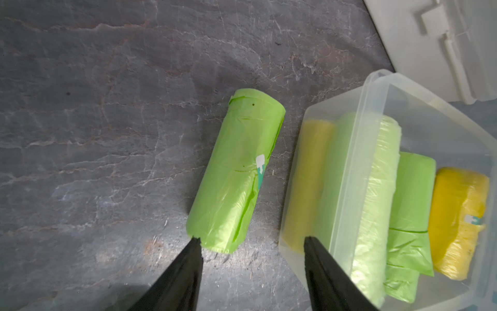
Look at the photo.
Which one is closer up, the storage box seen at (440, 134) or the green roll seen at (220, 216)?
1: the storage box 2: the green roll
2: the green roll

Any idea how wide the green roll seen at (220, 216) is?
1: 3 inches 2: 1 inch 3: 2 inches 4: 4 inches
3: 2 inches

